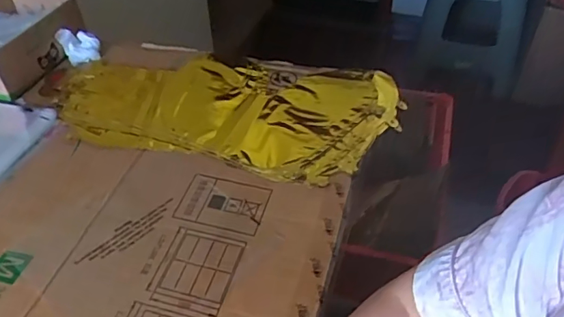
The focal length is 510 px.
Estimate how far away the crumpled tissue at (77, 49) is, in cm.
74.8
